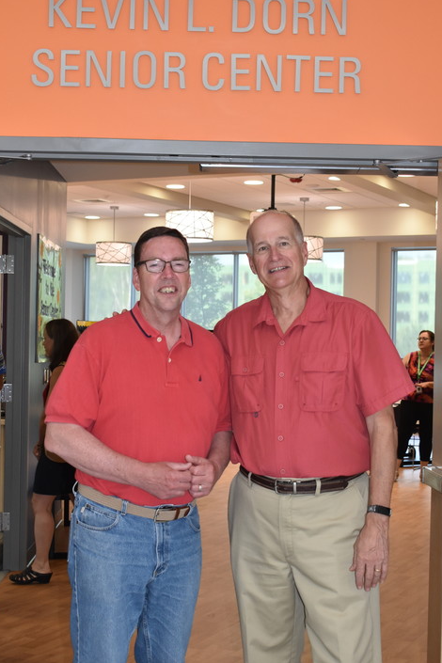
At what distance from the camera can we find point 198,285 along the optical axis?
1641cm

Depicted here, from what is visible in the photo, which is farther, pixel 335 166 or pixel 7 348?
pixel 7 348

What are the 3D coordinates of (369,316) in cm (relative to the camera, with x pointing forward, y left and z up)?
(279, -46, 5)

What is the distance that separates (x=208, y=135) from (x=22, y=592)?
133 inches

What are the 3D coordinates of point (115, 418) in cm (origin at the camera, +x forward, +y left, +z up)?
(254, 30, -25)

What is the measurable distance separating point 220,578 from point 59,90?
3782 mm

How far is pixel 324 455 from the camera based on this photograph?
2683 mm

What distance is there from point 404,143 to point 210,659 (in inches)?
104

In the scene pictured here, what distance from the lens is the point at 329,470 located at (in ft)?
8.80

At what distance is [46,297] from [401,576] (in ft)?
10.4

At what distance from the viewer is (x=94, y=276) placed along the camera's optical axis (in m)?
16.7

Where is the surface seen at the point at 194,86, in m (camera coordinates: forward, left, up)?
(3.11, 0.09, 0.85)

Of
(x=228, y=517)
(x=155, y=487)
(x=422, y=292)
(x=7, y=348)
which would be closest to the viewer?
(x=155, y=487)

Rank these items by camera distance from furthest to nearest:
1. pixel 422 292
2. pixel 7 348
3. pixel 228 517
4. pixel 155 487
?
1. pixel 422 292
2. pixel 7 348
3. pixel 228 517
4. pixel 155 487

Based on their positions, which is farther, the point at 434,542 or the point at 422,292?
the point at 422,292

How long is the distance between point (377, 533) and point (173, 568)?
0.61 metres

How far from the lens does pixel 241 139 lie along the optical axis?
3.12 metres

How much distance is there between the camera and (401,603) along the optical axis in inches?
211

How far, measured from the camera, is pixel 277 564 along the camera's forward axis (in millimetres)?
2726

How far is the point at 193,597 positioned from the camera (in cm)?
265

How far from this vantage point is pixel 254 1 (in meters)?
3.11

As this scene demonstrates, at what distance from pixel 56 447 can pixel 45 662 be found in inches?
84.2

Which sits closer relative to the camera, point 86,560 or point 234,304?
point 86,560
